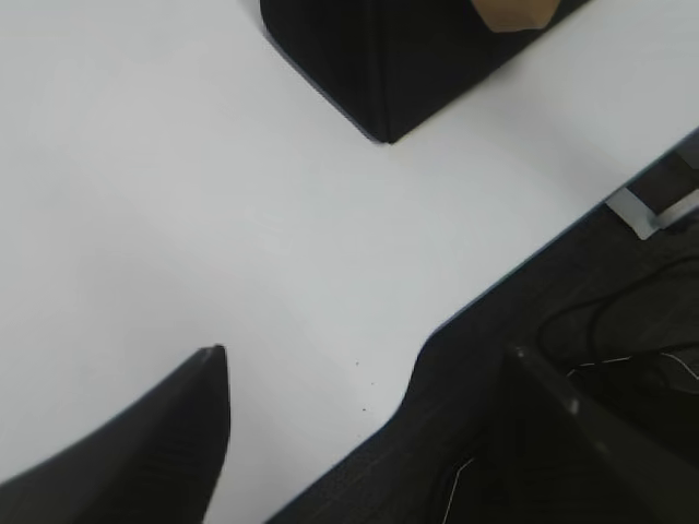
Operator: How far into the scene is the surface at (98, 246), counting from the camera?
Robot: 30.5cm
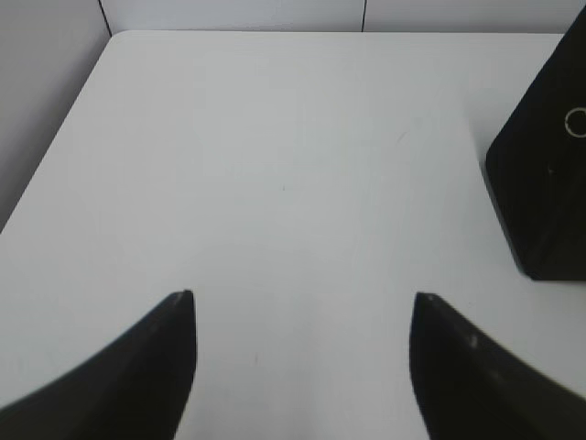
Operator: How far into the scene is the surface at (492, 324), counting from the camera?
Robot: 30.6cm
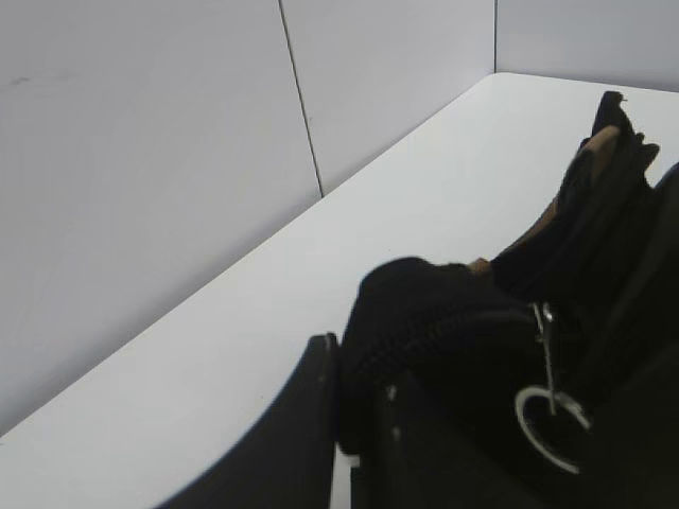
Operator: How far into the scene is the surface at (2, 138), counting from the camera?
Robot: 37.2cm
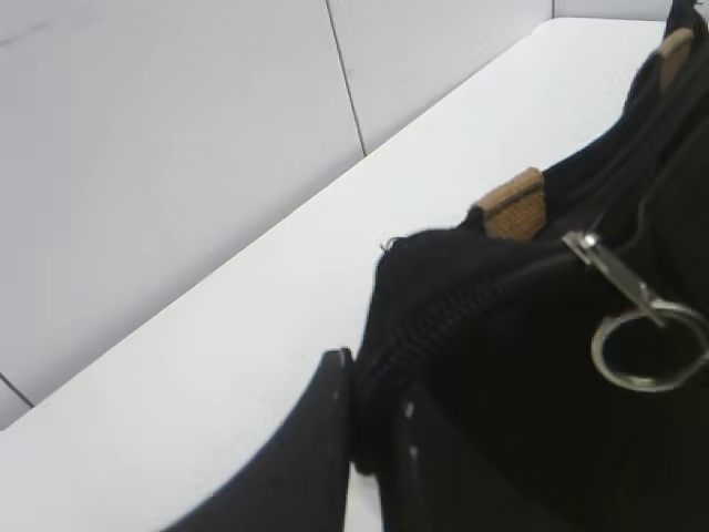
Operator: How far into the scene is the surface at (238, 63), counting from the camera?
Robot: 46.4cm
